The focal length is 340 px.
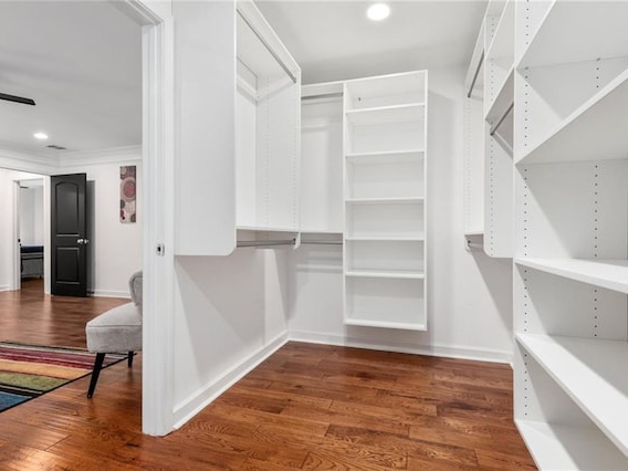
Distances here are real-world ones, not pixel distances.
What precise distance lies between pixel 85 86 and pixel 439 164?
341cm

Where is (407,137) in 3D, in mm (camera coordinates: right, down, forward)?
(796, -830, 2898)

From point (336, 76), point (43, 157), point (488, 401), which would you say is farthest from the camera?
point (43, 157)

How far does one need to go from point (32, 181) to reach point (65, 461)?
8.58 meters

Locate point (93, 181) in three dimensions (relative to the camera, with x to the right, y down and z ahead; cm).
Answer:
(-370, -90, 588)

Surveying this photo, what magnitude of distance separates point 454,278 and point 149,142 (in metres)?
2.42

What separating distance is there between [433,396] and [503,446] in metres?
0.54

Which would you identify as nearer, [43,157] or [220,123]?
[220,123]

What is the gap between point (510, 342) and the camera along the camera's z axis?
2.69 m

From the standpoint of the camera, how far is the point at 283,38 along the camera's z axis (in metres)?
2.51

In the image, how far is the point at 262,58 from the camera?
242 centimetres

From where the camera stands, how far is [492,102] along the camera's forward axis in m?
1.77

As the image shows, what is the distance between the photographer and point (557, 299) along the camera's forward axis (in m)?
1.24

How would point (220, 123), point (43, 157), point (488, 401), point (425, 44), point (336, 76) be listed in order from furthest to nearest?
point (43, 157), point (336, 76), point (425, 44), point (488, 401), point (220, 123)

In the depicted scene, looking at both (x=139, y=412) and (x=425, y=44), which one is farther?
(x=425, y=44)

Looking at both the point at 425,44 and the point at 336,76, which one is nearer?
the point at 425,44

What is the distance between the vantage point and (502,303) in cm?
273

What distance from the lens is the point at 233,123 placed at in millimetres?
1689

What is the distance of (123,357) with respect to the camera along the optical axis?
2898mm

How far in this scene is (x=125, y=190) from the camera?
5629 mm

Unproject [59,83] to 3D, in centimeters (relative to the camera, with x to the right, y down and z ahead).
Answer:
(-240, -143, 330)

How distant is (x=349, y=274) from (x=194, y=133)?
1.58 meters

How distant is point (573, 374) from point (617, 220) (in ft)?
2.02
